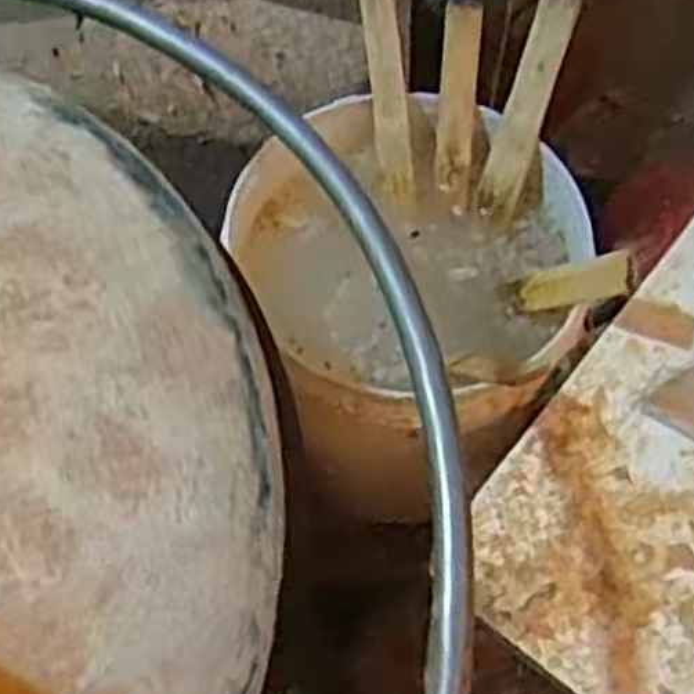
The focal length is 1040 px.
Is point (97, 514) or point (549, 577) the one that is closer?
point (97, 514)

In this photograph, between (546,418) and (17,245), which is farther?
(546,418)

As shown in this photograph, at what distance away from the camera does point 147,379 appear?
1.758 ft

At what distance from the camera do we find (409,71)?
1.005m

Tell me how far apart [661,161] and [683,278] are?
3.414 ft

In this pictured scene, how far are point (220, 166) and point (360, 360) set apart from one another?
0.345 metres

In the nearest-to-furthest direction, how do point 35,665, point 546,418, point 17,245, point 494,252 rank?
point 35,665 → point 17,245 → point 546,418 → point 494,252

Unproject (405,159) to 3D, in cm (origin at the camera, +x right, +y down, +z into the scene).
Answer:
(5.0, -15.9, 87.3)

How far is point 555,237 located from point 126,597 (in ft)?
1.654

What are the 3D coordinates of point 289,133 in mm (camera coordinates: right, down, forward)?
(-35, -130, 626)

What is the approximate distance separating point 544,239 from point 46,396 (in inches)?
18.29

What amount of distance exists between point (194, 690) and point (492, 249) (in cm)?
48.8

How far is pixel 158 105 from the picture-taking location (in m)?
1.019

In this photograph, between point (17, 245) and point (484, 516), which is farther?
point (484, 516)

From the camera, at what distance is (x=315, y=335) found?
2.686 feet

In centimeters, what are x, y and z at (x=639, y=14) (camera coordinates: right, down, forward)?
(48.9, -55.6, 172.0)

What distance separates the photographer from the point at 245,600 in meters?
0.484

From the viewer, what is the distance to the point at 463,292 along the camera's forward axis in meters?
0.835

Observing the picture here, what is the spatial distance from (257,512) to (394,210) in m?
0.443

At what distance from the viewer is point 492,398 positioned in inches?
29.65

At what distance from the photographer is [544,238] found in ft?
2.792

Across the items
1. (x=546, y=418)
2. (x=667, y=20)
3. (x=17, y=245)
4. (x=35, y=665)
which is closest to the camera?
(x=35, y=665)

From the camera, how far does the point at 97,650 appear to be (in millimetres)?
472
